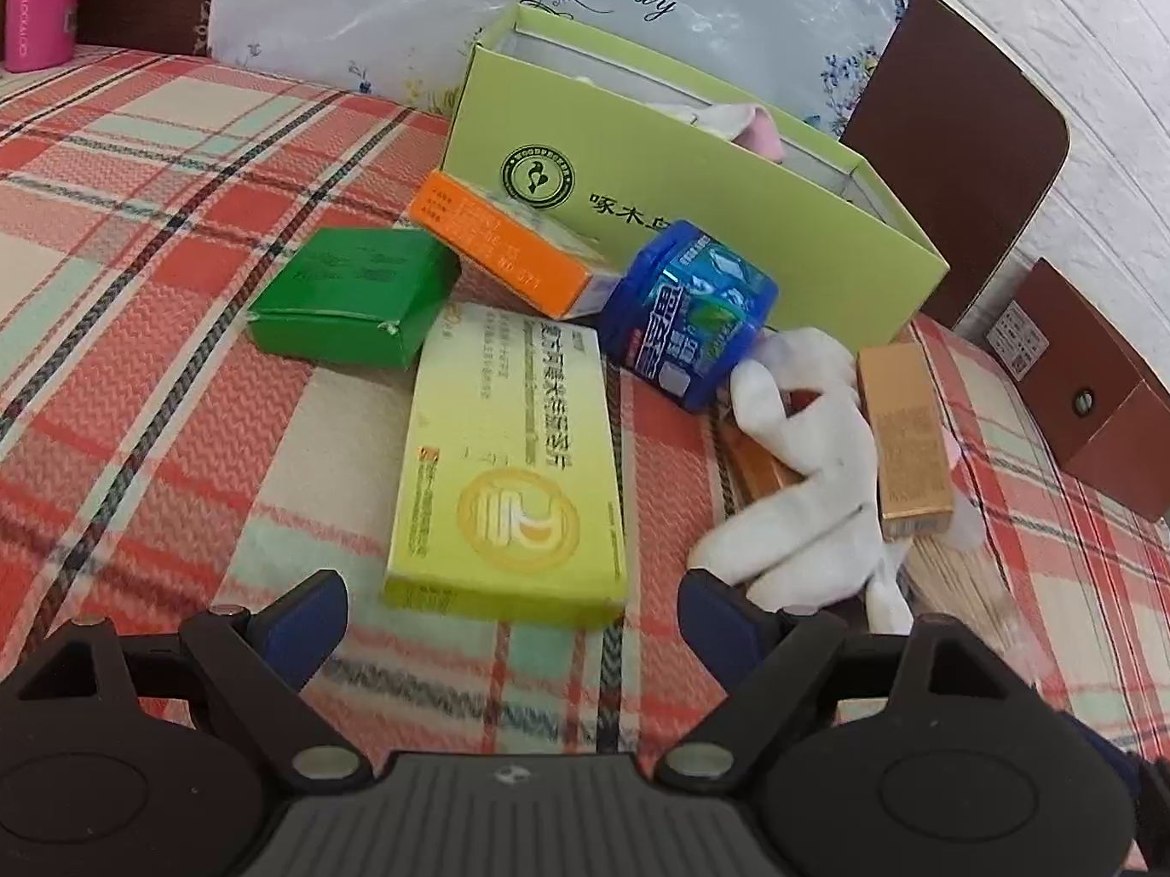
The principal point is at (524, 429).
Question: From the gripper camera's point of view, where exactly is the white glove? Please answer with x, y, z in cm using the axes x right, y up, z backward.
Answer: (10.2, -2.8, -20.3)

